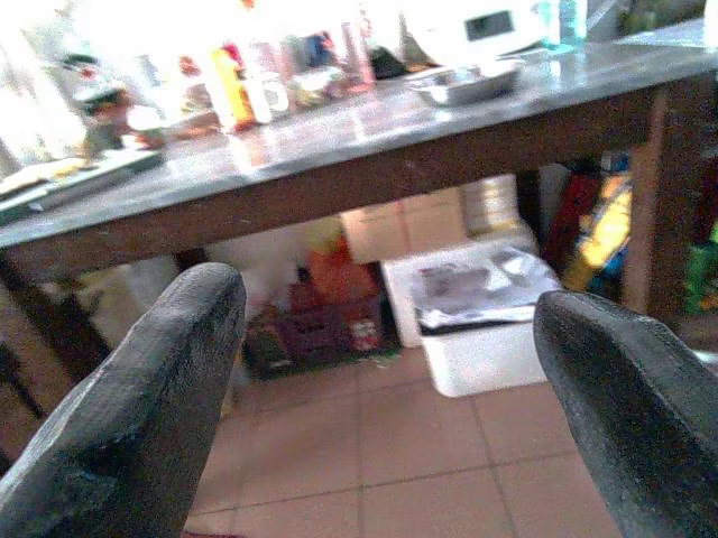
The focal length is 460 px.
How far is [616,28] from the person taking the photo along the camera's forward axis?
3.653 ft

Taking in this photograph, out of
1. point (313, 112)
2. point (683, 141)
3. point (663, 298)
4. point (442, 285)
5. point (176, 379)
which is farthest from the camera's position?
point (442, 285)

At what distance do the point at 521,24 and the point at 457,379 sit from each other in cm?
77.9

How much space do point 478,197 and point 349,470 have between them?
0.726 m

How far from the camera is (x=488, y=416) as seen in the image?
3.461 feet

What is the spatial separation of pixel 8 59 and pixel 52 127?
16.5cm

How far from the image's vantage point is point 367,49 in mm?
1055

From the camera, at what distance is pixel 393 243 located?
1.168 metres

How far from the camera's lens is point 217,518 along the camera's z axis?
99.2 centimetres

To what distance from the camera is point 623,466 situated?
7.3 cm

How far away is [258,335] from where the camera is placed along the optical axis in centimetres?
128.3

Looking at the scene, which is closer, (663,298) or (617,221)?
(663,298)

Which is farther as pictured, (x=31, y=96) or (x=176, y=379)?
(x=31, y=96)

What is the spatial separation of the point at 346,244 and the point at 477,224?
0.350 metres

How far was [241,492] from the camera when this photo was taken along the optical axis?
1034 mm

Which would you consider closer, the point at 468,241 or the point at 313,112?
the point at 313,112

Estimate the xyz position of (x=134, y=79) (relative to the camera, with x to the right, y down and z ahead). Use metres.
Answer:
(-0.570, -0.466, 1.126)

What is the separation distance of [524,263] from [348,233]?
429mm

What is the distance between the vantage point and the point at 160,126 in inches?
40.21

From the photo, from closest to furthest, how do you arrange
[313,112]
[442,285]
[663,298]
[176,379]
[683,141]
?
[176,379]
[683,141]
[663,298]
[313,112]
[442,285]

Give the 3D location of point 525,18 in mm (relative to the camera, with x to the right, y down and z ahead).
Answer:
(318, -482, 881)

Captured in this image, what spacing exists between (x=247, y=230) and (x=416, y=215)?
1.886 ft

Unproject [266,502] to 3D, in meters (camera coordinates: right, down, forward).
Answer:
(-0.213, 0.525, 0.996)
